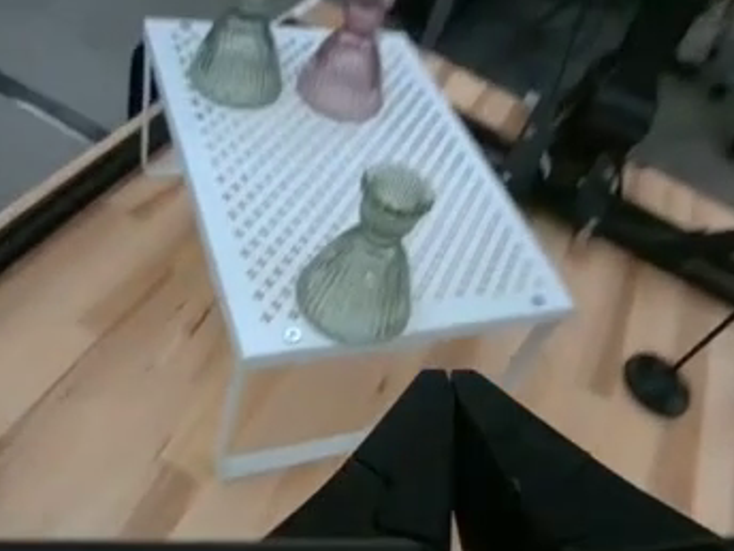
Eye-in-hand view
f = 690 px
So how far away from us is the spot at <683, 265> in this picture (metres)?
The depth is 0.806 m.
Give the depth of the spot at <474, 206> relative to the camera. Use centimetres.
Estimated at 52.8 cm.
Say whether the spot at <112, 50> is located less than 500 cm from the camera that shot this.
yes
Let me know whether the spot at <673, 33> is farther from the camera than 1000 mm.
no
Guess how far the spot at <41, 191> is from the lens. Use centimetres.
The spot at <41, 191> sits about 61.7 cm away.
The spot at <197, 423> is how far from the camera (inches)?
Looks like 20.7 in.
